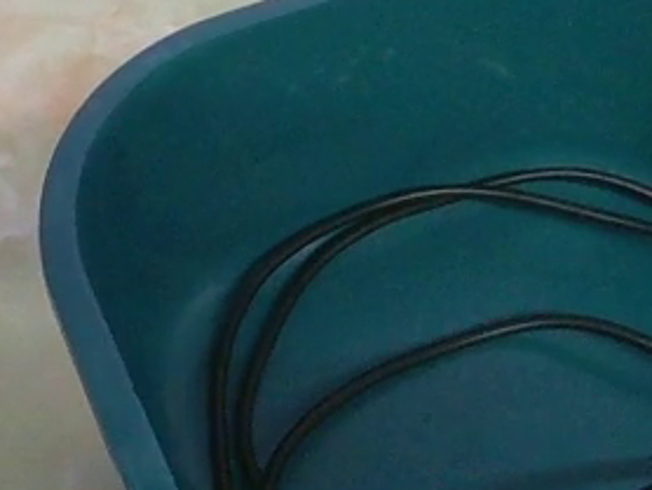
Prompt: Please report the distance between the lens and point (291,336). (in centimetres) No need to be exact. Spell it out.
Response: twenty centimetres

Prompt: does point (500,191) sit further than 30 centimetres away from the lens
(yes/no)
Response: no

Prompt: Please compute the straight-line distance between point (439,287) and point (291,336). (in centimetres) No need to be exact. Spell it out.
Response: four centimetres

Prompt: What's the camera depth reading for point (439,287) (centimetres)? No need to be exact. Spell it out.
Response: twenty-one centimetres

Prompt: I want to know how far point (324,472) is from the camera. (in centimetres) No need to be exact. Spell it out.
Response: eighteen centimetres

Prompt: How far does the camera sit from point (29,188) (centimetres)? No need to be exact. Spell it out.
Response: twenty-two centimetres

